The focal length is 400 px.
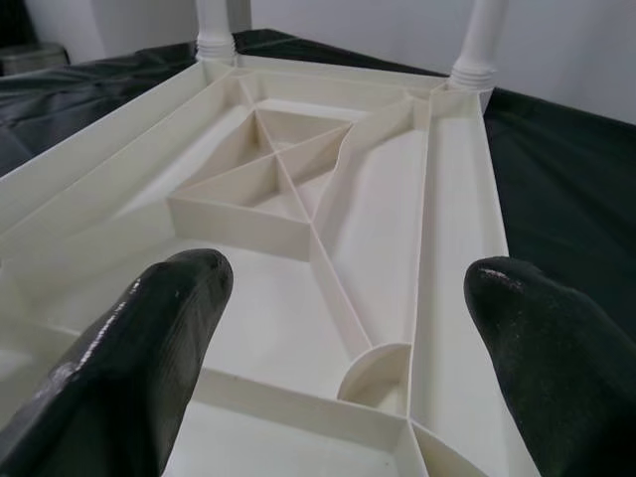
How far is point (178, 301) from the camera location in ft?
0.229

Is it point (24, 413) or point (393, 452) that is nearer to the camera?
point (24, 413)

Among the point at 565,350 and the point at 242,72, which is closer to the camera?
the point at 565,350

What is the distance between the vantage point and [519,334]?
78 millimetres

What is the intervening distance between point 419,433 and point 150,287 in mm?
112

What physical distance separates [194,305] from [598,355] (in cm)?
6.8

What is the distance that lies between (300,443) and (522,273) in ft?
0.363

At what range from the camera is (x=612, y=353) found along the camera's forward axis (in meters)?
0.061

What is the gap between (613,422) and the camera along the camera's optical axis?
0.057 meters

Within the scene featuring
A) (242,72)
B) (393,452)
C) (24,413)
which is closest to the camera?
(24,413)

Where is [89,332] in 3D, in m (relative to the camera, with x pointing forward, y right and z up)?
(0.063, -0.036, -0.016)

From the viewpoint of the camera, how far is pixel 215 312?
9.3cm

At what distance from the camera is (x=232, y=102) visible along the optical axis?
0.451 metres

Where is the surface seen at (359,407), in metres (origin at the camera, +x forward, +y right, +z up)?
(0.141, 0.015, -0.062)

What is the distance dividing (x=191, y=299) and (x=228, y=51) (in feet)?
1.585

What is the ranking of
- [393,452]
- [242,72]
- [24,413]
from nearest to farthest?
[24,413], [393,452], [242,72]

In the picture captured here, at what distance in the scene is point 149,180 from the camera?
0.291 meters

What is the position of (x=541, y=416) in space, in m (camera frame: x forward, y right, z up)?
(0.072, 0.041, -0.034)

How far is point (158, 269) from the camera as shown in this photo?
0.255ft

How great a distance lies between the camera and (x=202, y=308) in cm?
8.1

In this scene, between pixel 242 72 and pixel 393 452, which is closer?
pixel 393 452

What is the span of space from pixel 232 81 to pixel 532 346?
0.444 meters

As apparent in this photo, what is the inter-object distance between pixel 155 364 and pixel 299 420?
0.347 feet
